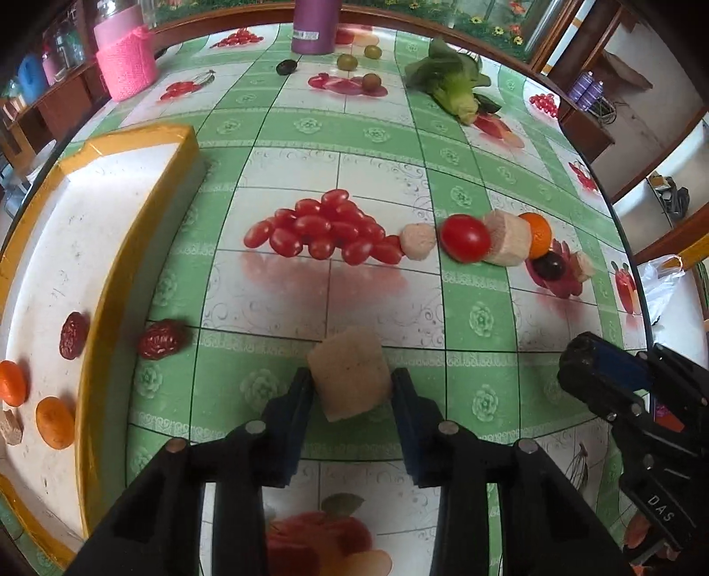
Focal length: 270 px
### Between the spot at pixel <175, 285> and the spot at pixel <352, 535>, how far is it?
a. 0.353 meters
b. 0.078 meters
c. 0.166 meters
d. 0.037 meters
c

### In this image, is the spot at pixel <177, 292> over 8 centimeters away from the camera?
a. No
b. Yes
b

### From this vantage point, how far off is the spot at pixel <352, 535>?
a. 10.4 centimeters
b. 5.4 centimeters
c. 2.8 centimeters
a

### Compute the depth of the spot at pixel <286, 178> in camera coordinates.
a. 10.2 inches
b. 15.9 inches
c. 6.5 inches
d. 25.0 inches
c

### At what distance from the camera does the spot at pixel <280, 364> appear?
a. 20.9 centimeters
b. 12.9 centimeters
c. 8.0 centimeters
b

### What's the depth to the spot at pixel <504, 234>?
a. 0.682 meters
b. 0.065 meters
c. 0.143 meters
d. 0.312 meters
c

